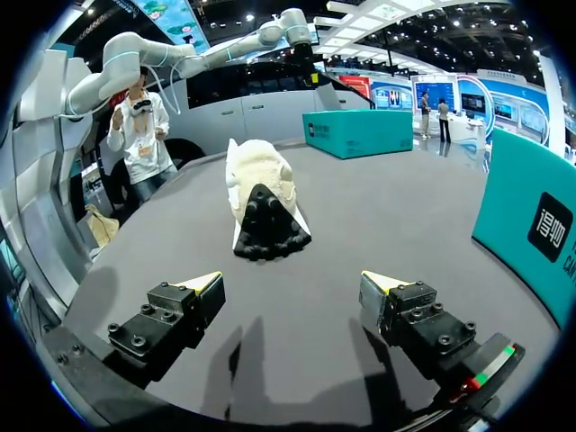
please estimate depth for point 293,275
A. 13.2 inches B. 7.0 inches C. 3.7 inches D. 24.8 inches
B.
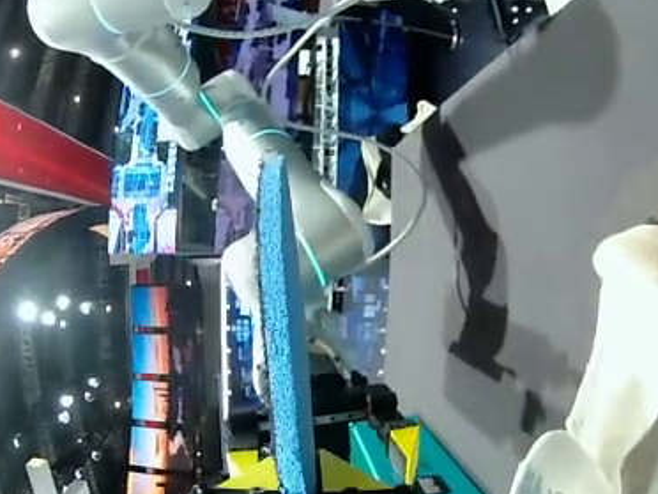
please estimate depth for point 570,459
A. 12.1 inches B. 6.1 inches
B.
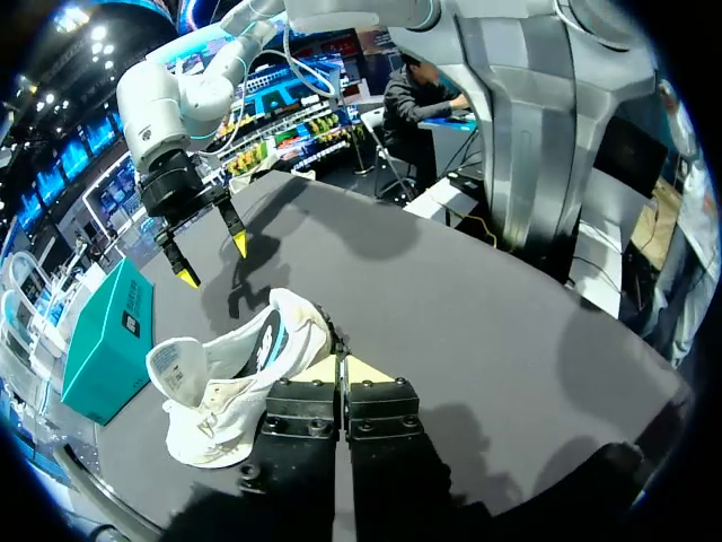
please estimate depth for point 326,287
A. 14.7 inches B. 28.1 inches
A.
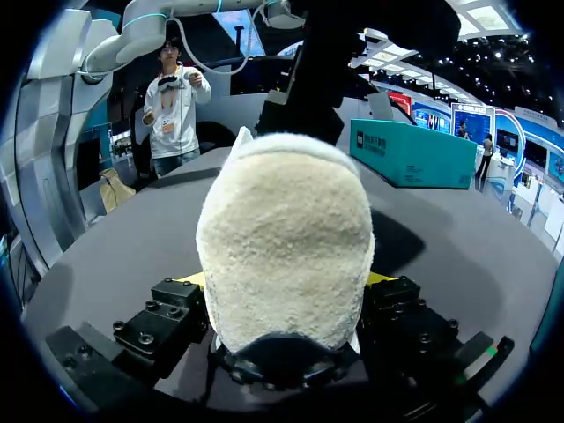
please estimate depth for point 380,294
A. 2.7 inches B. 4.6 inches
A.
